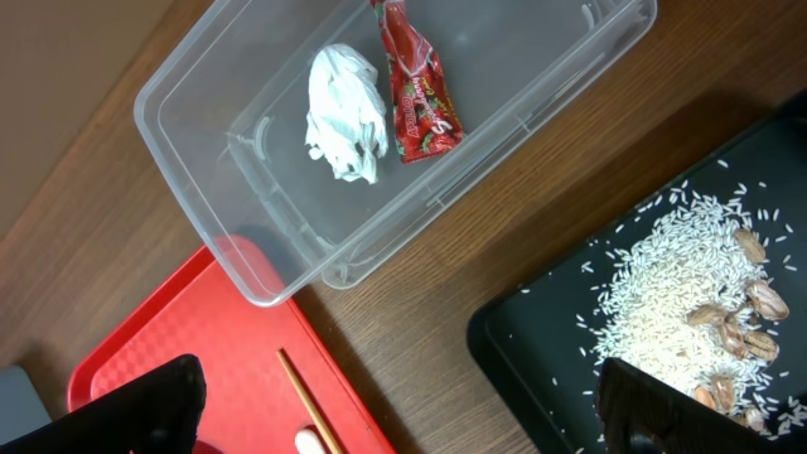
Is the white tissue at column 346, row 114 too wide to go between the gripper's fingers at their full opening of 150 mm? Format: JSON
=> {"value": false}
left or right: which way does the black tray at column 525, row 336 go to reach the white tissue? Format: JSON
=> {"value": "left"}
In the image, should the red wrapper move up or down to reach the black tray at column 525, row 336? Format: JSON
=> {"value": "down"}
